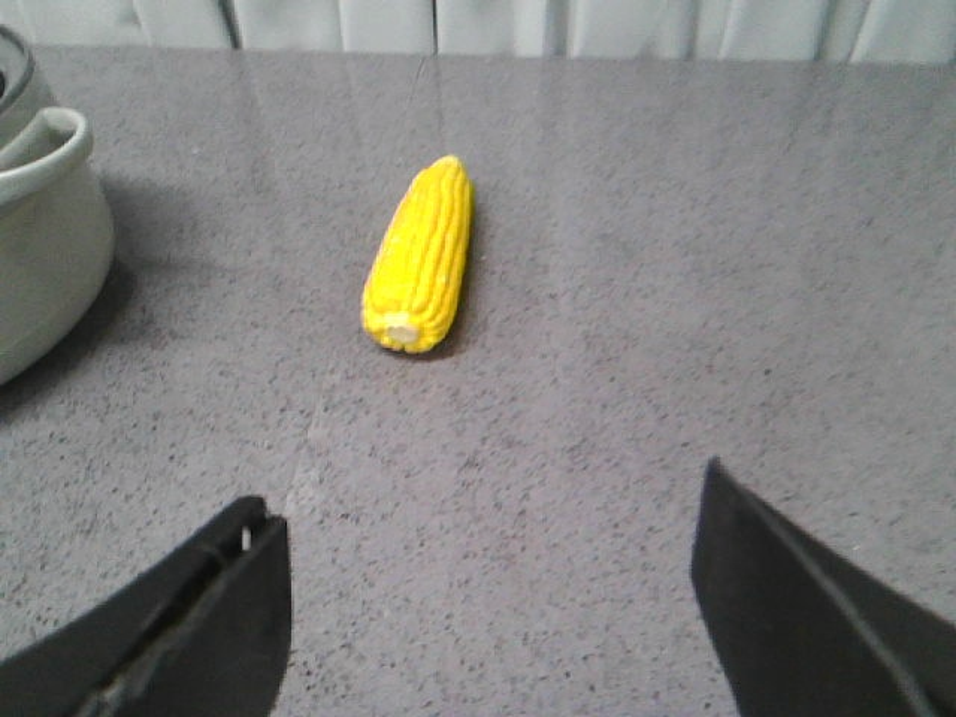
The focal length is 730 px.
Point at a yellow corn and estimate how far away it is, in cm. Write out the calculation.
Pixel: (413, 284)
Edge pixels: (382, 244), (465, 261)
Span in the image = √((465 − 382)² + (261 − 244)²) = 85 px
Real span ≈ 4.8 cm
Distance from the camera = focal length × real span / span in the image = 730 × 4.8 / 85 = 41.2 cm
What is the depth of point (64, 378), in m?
0.397
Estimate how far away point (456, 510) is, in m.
0.334
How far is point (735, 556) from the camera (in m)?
0.099
